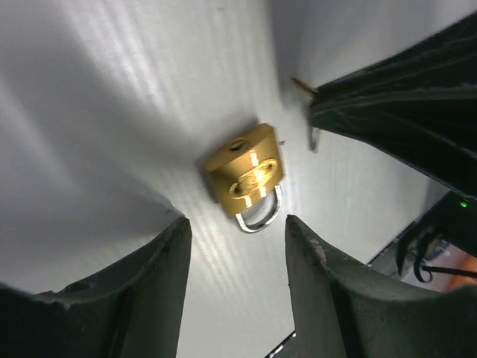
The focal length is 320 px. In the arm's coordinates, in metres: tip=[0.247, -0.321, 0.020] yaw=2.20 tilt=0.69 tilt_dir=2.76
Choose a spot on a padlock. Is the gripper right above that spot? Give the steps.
Padlock: at (243, 167)
Going straight down, the gripper lands at: (231, 216)
Offset right in the image: about 0.003 m
Offset up in the image: about 0.026 m
Image right, in the arm's axes = (cos(yaw), sin(yaw)) = (cos(2.20), sin(2.20)) = (-0.589, 0.808)
Image up, in the arm's axes = (-sin(yaw), cos(yaw)) = (-0.808, -0.589)
Move = offset right * image right + offset up * image up = 0.003 * (-0.589, 0.808) + 0.026 * (-0.808, -0.589) = (-0.023, -0.013) m
New position = tip + move = (0.247, -0.321) + (-0.023, -0.013) = (0.224, -0.334) m
Distance to move = sqrt((-0.023)^2 + (-0.013)^2) = 0.026 m
Lined up (within 0.02 m)? 0.026 >= 0.02, so no
